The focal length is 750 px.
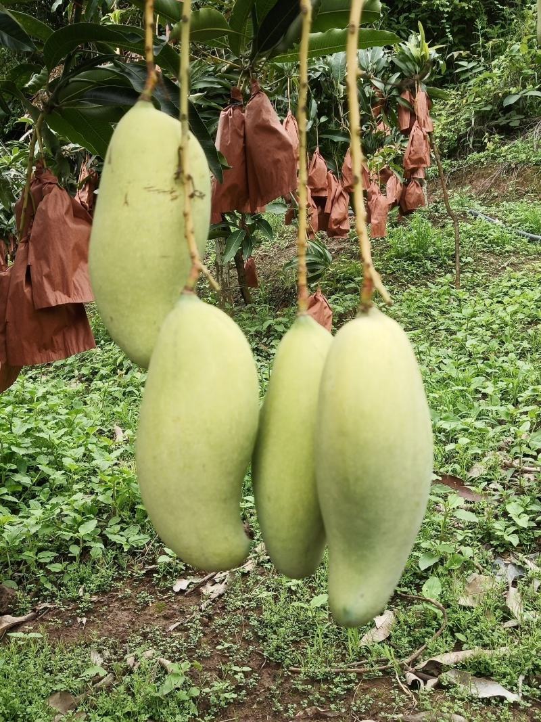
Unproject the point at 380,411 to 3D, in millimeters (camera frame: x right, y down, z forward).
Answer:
(72, 33, 487)

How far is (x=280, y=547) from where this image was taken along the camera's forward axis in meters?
0.56

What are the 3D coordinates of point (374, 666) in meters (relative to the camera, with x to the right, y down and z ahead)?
(0.30, 0.87, 2.12)

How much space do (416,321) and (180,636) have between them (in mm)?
2751

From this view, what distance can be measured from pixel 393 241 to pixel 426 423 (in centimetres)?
562

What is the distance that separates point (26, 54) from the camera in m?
1.36

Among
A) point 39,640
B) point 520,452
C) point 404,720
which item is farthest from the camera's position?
point 520,452

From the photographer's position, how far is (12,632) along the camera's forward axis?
2375mm

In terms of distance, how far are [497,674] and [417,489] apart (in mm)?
1748

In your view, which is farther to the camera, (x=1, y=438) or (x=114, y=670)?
(x=1, y=438)

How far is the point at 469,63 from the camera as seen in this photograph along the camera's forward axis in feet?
28.8

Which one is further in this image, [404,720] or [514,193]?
[514,193]

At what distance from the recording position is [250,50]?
1.33m

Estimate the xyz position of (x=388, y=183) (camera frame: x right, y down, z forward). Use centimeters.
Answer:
(77, -115, 486)

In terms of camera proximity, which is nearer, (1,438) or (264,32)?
(264,32)

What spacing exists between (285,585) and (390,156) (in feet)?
10.9

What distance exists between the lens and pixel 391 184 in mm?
4848

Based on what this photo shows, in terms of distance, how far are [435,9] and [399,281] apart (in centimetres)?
560

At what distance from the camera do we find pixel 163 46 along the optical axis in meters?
1.09

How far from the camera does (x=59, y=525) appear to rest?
2.76 metres

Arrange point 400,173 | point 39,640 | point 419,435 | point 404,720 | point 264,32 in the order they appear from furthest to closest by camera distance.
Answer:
1. point 400,173
2. point 39,640
3. point 404,720
4. point 264,32
5. point 419,435

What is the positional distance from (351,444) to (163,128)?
29cm

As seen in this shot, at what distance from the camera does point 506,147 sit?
738 centimetres
